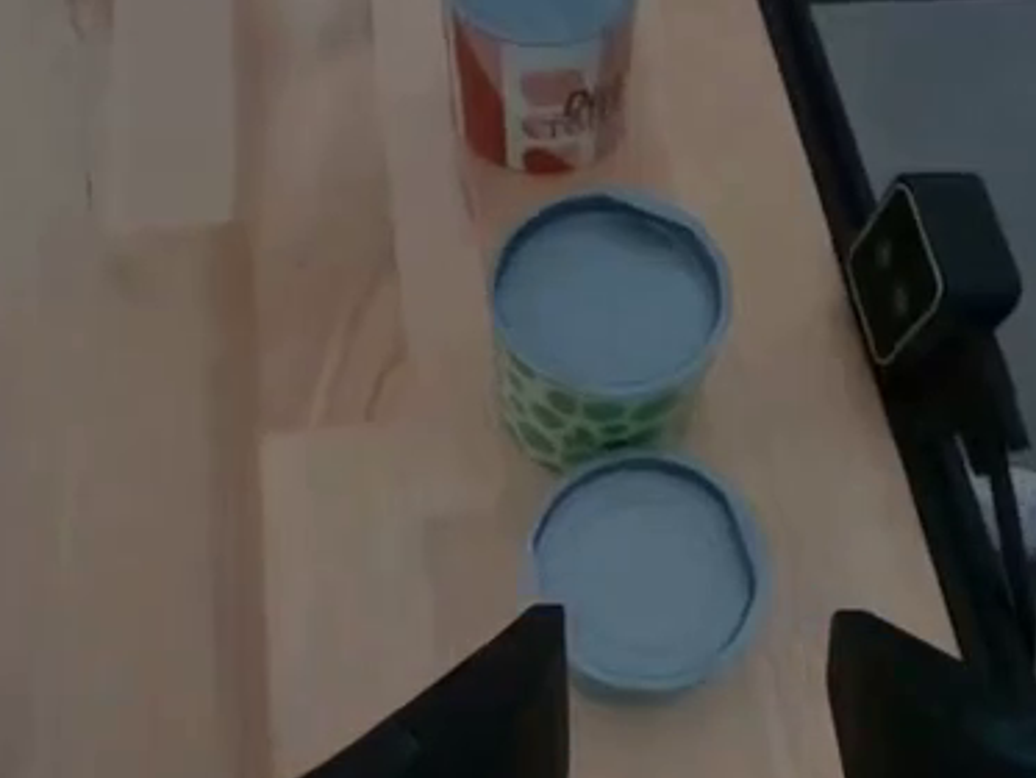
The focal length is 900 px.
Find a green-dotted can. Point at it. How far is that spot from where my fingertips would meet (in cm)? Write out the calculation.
Where the fingertips would meet: pixel (717, 659), depth ≈ 11.0 cm
Green-dotted can: pixel (612, 295), depth ≈ 23.9 cm
Forward = object depth - fingertip depth = 23.9 - 11.0 = 12.9 cm
Right of the fingertips ≈ -1.6 cm
Down from the fingertips ≈ -7.4 cm
Distance = √(forward² + right² + down²) = √(12.9² + (-1.6)² + (-7.4)²) = 15.0 cm
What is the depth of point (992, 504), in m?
0.27
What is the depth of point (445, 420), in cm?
27.7
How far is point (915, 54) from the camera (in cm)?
147.7
